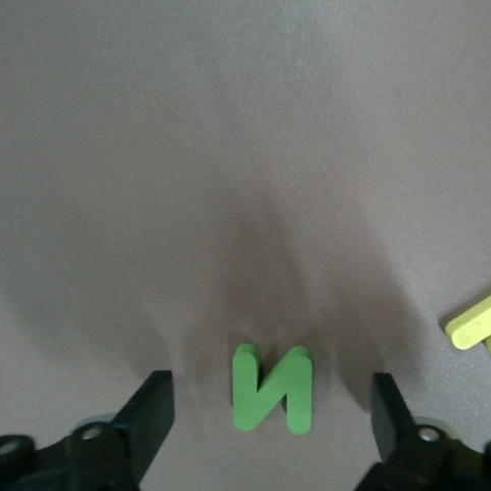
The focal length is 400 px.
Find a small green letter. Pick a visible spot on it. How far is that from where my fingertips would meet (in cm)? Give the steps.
Where the fingertips would meet: pixel (271, 399), depth ≈ 16.4 cm
Small green letter: pixel (287, 381), depth ≈ 14.5 cm
Ahead = object depth − fingertip depth = 14.5 − 16.4 = -1.9 cm
Right of the fingertips ≈ 0.7 cm
Down from the fingertips ≈ -1.4 cm
Total distance = √(ahead² + right² + down²) = √((-1.9)² + 0.7² + (-1.4)²) = 2.5 cm
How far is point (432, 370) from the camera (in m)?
0.147
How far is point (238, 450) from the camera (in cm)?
15.7
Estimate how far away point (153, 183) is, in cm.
14.4
